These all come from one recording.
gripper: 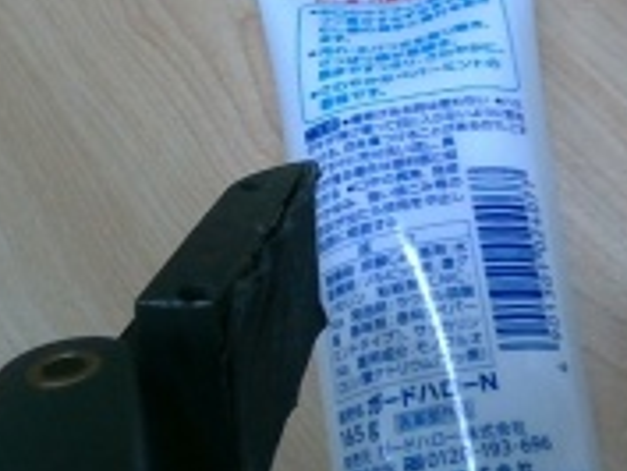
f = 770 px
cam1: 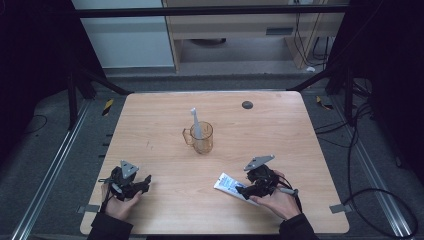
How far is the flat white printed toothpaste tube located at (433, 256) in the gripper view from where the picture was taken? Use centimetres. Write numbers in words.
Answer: Twelve centimetres.
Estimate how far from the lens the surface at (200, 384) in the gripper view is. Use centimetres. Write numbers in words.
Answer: Seven centimetres.
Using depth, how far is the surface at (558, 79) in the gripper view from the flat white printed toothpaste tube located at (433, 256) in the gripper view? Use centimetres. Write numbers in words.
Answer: Six centimetres.
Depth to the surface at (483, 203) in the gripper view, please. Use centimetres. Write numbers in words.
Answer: Twelve centimetres.
